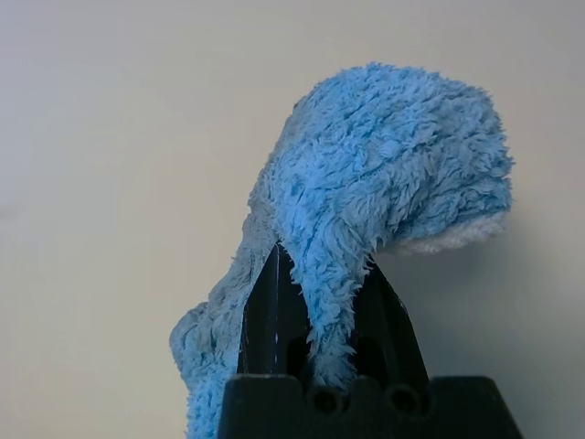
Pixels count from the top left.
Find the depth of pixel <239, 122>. About 0.292 metres.
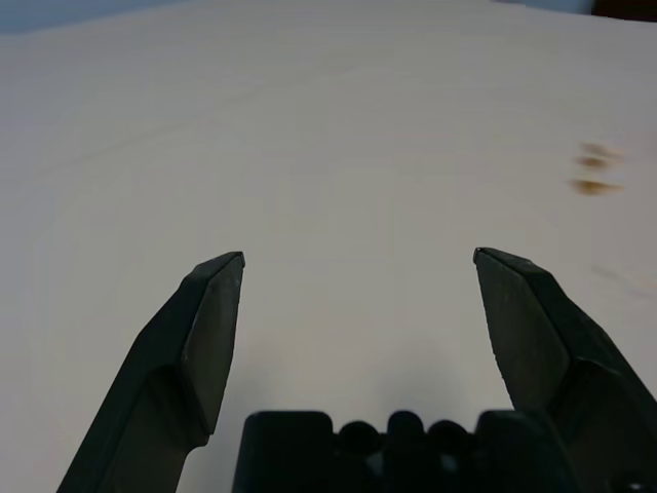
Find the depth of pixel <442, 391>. About 0.183 metres.
